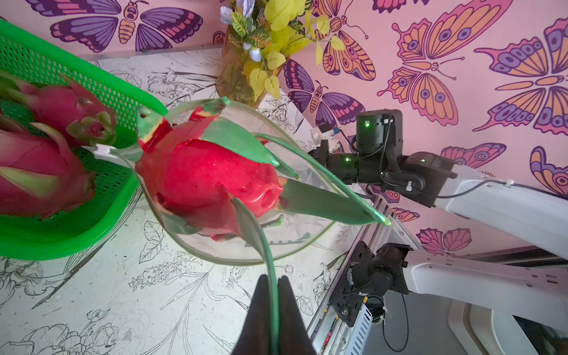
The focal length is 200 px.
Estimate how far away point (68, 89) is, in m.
0.300
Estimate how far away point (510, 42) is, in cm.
39.0
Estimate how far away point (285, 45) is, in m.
0.477
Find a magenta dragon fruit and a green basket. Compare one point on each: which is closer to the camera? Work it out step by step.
Magenta dragon fruit: pixel (46, 182), depth ≈ 23.9 cm
Green basket: pixel (52, 232), depth ≈ 29.2 cm
Compare the depths: 23.9 < 29.2
Closer: magenta dragon fruit
